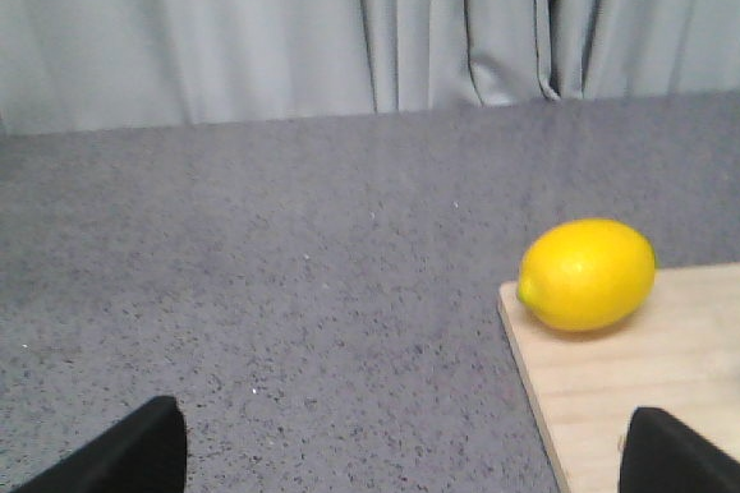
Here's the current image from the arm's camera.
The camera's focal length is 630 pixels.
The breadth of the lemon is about 0.078 meters.
